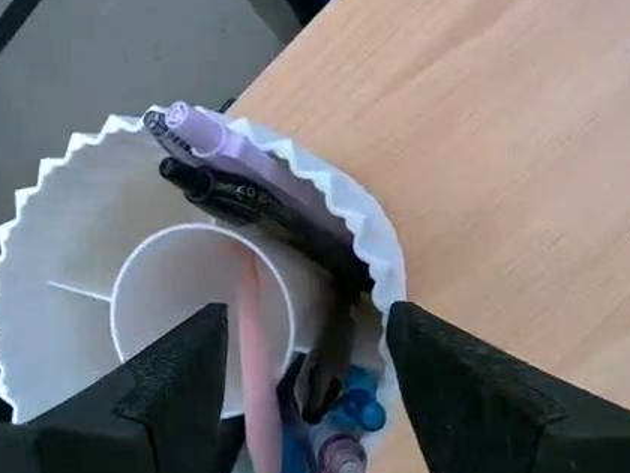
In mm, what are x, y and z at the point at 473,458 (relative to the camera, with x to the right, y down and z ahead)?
(23, 33, 74)

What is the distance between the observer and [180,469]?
66mm

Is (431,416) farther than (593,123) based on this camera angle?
No

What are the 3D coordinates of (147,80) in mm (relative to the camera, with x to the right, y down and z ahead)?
(-416, -387, 1171)

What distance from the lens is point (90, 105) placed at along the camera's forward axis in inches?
47.65

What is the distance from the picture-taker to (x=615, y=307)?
0.693 ft

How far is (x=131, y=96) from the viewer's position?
3.884ft

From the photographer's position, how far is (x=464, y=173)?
0.719ft

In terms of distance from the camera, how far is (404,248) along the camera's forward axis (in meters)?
0.226

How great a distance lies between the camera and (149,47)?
1.167m

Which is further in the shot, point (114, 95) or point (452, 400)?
point (114, 95)

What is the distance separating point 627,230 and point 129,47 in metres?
1.230

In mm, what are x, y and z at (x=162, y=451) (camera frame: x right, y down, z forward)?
(-19, 27, 59)

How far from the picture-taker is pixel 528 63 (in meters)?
0.212

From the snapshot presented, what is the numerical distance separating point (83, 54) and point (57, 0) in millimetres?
168

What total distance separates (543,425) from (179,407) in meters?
0.046

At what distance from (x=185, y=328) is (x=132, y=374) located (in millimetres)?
21

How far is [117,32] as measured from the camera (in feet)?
3.884

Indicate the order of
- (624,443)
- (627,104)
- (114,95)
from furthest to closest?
(114,95), (627,104), (624,443)

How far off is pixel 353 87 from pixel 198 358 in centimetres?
17.7

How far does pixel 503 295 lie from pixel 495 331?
0.054 ft

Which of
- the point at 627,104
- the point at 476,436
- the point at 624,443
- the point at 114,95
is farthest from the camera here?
the point at 114,95
